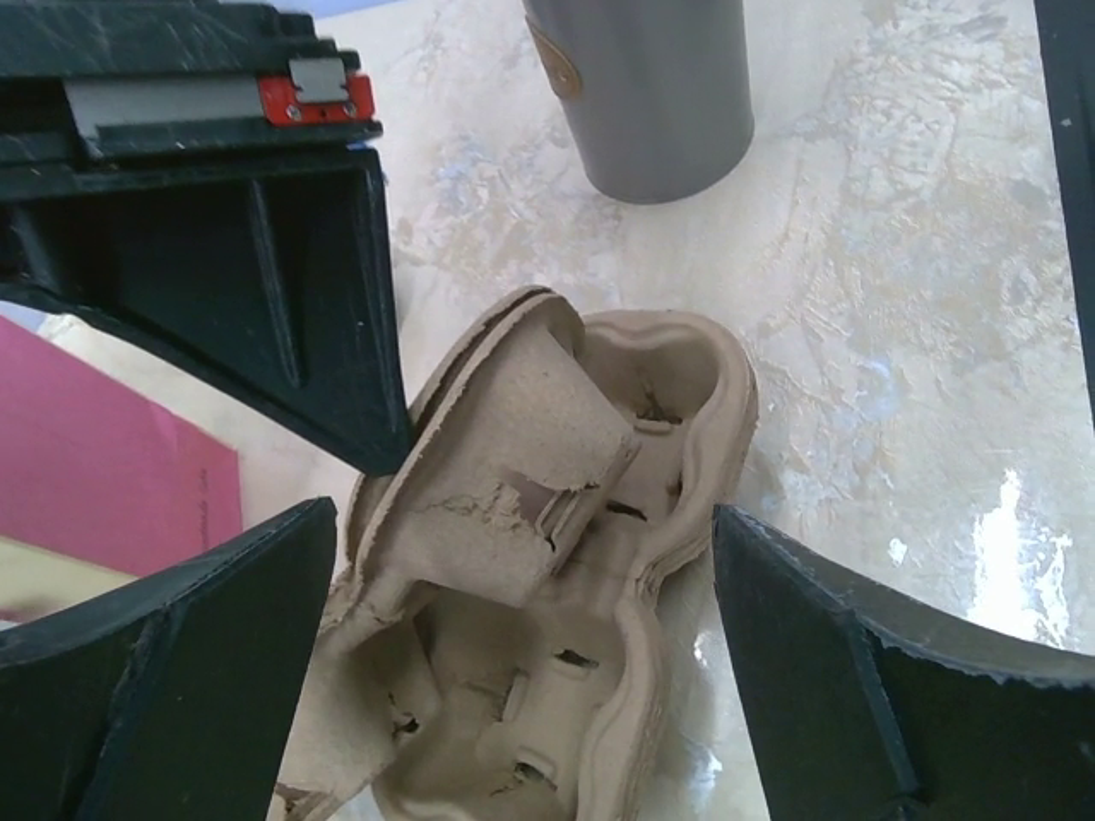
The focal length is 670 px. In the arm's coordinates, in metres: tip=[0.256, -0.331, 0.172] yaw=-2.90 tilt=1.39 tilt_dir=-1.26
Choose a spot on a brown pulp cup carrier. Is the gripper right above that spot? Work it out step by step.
Brown pulp cup carrier: pixel (488, 683)
Where the gripper would land: (631, 620)
Error right in the picture ≈ -0.065 m
Error up in the picture ≈ -0.013 m
Picture right, in the arm's axes = (cos(yaw), sin(yaw)) = (cos(-2.90), sin(-2.90)) = (-0.971, -0.239)
Picture up, in the arm's axes = (-sin(yaw), cos(yaw)) = (0.239, -0.971)
Move = error right × picture right + error up × picture up = -0.065 × (-0.971, -0.239) + (-0.013) × (0.239, -0.971) = (0.060, 0.028) m
Goal = tip + move = (0.256, -0.331) + (0.060, 0.028) = (0.316, -0.303) m
Length of the move = √(0.060² + 0.028²) = 0.066 m
Lined up (within 0.02 m)? 0.066 ≥ 0.02, so no
